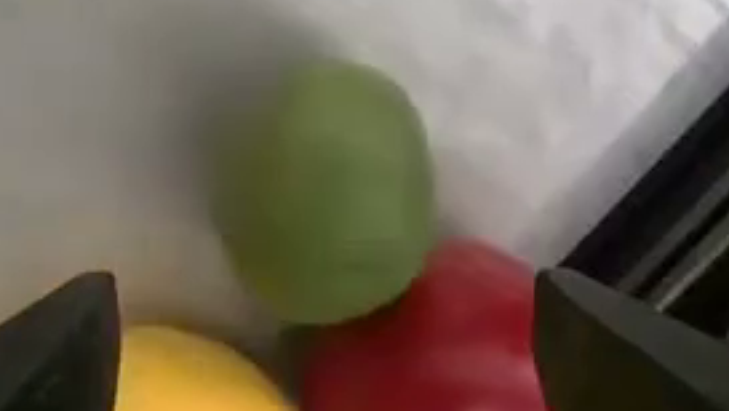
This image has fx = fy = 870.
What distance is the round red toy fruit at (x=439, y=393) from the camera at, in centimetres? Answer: about 18.2cm
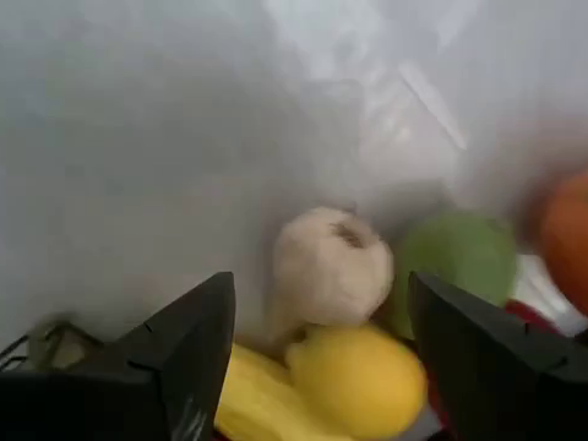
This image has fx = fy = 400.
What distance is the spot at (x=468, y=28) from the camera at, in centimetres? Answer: about 15.6cm
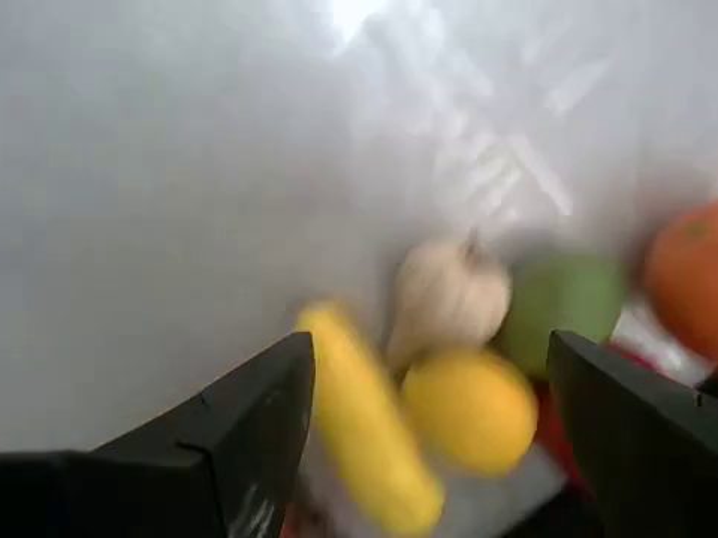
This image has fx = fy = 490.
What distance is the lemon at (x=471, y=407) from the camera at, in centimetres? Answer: about 20.1cm
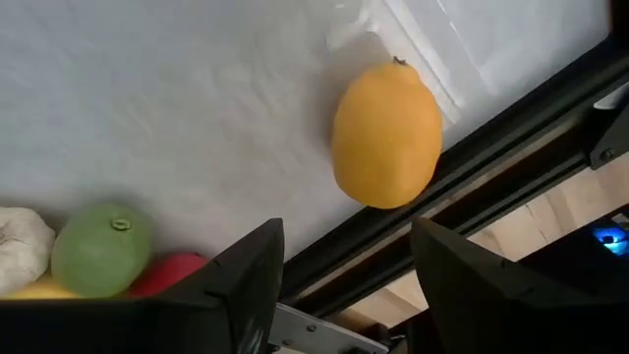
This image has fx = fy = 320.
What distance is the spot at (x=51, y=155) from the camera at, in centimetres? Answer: about 16.6cm
